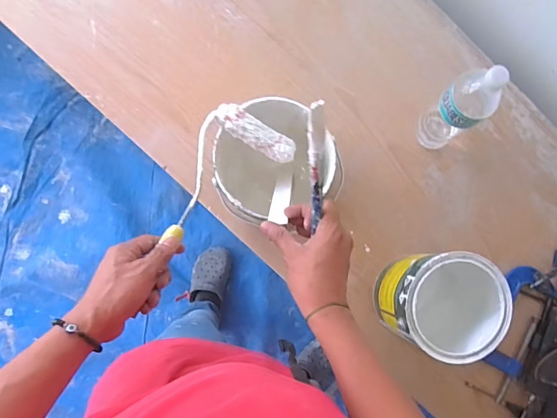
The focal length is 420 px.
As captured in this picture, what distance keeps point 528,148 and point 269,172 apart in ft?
1.72

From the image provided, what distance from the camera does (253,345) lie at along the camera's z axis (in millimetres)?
1368

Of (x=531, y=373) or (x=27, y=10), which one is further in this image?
(x=27, y=10)

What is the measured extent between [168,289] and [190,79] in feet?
2.56

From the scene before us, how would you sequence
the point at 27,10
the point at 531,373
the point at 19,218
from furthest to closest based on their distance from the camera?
the point at 19,218, the point at 27,10, the point at 531,373

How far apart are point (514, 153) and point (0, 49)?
1.54 metres

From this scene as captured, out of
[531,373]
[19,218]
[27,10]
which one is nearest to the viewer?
[531,373]

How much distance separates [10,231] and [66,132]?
1.158ft

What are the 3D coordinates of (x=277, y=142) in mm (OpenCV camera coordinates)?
(2, -91, 616)

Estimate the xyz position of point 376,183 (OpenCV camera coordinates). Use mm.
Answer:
(192, -47, 811)

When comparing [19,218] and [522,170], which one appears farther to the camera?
[19,218]

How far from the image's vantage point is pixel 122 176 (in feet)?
4.70

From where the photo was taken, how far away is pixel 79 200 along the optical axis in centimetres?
142.2

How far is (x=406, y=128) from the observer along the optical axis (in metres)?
0.84

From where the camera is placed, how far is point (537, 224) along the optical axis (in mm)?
813

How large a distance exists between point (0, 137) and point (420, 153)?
4.173 ft

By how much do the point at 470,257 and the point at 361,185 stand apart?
0.873ft

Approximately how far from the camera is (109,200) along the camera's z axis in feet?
4.63

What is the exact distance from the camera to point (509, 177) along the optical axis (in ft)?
2.68

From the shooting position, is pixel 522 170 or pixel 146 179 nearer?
pixel 522 170

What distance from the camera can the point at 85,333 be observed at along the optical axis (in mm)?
430

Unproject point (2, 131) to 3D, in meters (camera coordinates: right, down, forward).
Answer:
(-0.835, -0.226, 1.427)

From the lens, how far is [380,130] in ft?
2.79
